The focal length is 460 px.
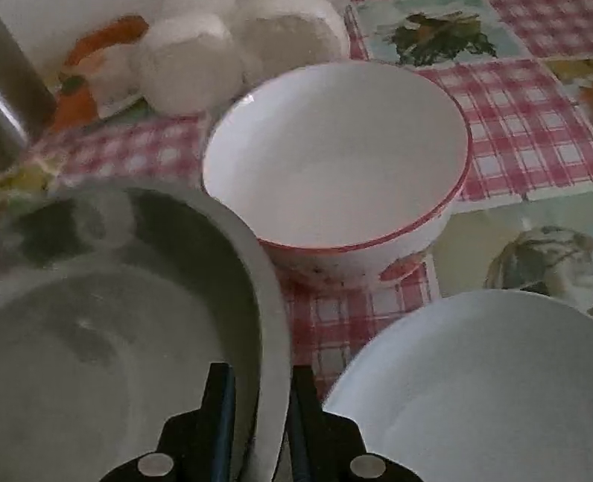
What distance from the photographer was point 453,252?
0.214 metres

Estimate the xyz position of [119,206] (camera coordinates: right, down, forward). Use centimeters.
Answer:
(-7.6, -1.5, 18.6)

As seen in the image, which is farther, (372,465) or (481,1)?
(481,1)

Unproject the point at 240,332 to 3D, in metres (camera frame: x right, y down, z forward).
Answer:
(-0.018, 0.030, 0.147)

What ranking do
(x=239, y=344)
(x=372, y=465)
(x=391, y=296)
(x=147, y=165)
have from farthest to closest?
(x=147, y=165) → (x=391, y=296) → (x=239, y=344) → (x=372, y=465)

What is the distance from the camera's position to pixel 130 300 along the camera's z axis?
0.178 metres

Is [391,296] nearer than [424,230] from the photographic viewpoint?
No

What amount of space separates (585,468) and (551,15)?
355 mm

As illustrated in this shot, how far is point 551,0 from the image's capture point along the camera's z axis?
12.89 inches

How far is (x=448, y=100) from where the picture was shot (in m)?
0.186

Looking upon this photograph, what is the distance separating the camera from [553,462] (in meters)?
0.128

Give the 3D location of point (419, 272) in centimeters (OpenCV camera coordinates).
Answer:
(5.8, 1.5, 21.2)

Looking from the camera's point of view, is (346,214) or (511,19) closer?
(346,214)

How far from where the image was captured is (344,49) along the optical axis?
0.940ft

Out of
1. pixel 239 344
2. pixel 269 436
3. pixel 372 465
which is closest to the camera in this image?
pixel 372 465

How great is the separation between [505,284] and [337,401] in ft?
0.370

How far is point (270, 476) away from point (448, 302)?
7.6 centimetres

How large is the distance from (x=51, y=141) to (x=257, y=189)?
254mm

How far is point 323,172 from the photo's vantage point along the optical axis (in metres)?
0.238

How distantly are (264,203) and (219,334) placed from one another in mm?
84

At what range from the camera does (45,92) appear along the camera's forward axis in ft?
1.272

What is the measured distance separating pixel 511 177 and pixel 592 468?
0.158 metres

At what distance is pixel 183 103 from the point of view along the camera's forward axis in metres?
0.307
